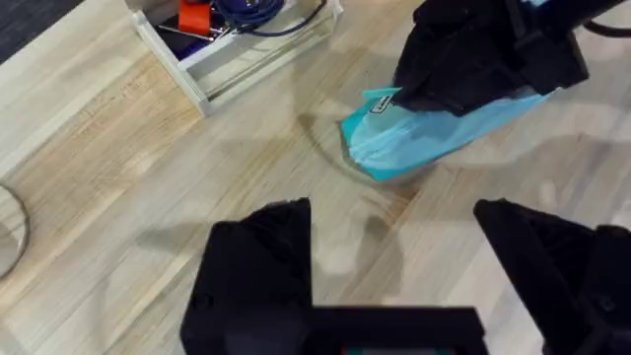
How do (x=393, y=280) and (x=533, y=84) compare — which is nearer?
(x=533, y=84)

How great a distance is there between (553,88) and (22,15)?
5.341ft

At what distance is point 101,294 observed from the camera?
32.8 centimetres

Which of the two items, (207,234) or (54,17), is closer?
(207,234)

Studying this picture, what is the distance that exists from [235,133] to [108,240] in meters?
0.157

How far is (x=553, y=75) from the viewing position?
0.209 metres

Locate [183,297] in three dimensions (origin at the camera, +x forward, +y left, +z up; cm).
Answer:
(33.8, 12.1, -10.9)

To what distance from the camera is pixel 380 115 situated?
0.346m

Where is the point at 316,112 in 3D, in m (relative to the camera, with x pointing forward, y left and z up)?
(0.396, -0.005, 0.075)

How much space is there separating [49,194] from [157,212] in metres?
0.099

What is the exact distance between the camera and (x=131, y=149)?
0.358 m

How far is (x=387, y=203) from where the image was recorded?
1.271ft

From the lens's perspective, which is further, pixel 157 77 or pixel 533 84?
pixel 157 77

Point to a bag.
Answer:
[409,140]

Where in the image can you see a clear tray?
(237,39)

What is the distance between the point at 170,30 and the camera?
35.6 centimetres

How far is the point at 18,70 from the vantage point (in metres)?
0.357

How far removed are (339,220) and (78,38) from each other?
330mm

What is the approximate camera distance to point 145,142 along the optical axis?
0.361 meters
